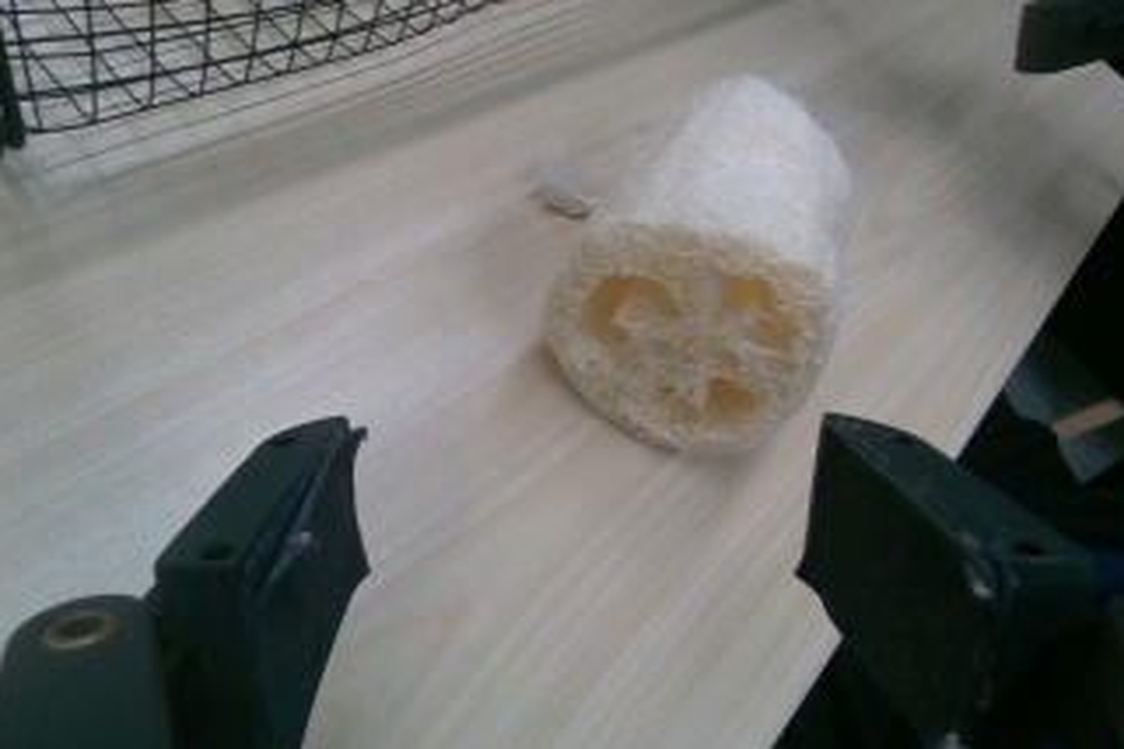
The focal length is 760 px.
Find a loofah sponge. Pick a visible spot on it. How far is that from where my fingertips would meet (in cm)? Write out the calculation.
Where the fingertips would meet: at (576, 470), depth ≈ 11.4 cm
Loofah sponge: at (688, 316), depth ≈ 16.4 cm
Ahead = object depth - fingertip depth = 16.4 - 11.4 = 5.0 cm
Right of the fingertips ≈ 2.8 cm
Down from the fingertips ≈ -3.0 cm
Distance = √(ahead² + right² + down²) = √(5.0² + 2.8² + (-3.0)²) = 6.5 cm
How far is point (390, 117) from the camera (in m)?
0.222
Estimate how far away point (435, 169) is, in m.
0.219
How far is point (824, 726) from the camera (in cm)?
24.8
